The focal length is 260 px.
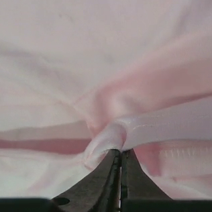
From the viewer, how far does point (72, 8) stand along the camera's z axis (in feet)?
0.657

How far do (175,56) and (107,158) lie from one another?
9.0cm

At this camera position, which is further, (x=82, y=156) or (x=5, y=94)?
(x=5, y=94)

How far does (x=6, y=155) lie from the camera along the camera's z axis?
277 millimetres

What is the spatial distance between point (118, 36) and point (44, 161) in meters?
0.139

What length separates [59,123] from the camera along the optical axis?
23.6 cm

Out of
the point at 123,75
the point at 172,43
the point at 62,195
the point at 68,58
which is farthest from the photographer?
the point at 68,58

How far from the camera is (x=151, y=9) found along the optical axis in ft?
0.574

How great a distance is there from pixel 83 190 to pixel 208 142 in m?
0.117

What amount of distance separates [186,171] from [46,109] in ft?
0.428

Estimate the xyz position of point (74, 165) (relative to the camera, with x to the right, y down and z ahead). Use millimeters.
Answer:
(-28, 54, 238)

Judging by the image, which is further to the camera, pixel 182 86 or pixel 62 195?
pixel 182 86

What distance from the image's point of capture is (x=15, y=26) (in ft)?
0.748

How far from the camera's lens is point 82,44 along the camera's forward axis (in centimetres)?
20.6

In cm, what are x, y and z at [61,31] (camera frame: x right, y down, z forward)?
(-3.4, -5.7, 21.0)

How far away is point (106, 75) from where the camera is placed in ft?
0.661

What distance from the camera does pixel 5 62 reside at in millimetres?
241

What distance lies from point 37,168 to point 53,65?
0.349 ft

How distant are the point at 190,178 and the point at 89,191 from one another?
0.126 metres

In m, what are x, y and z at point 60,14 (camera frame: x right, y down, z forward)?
(-0.034, -0.069, 0.206)

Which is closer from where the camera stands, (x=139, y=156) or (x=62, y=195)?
(x=62, y=195)

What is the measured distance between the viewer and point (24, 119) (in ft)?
0.830

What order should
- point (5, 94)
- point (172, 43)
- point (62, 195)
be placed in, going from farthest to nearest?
point (5, 94)
point (172, 43)
point (62, 195)
